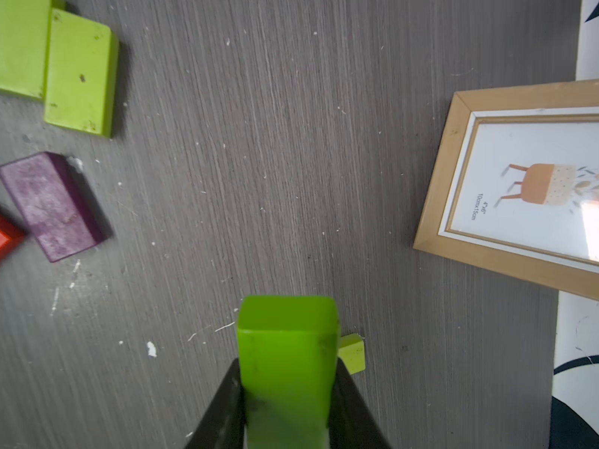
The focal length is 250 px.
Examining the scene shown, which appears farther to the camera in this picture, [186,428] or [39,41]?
[186,428]

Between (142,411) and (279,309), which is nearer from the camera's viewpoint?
(279,309)

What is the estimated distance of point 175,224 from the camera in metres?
0.184

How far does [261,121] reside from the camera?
0.638 ft

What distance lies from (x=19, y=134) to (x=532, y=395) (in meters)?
0.588

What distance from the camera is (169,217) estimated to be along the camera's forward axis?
182 mm

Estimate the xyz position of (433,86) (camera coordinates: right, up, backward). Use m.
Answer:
(0.125, 0.120, -0.240)

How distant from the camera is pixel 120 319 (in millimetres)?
180

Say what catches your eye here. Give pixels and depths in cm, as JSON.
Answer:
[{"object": "lone lime block", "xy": [351, 352], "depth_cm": 22.8}]

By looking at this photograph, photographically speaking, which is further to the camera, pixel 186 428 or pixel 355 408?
pixel 186 428

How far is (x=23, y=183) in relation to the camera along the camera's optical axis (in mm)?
145

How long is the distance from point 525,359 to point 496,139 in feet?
0.934

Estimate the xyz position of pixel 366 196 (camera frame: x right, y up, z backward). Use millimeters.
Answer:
(60, 23, -230)

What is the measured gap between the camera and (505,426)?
33.5 centimetres

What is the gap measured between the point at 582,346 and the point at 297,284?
1.335 ft

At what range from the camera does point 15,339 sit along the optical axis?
161mm

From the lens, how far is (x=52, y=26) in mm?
139

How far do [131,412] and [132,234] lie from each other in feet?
0.426
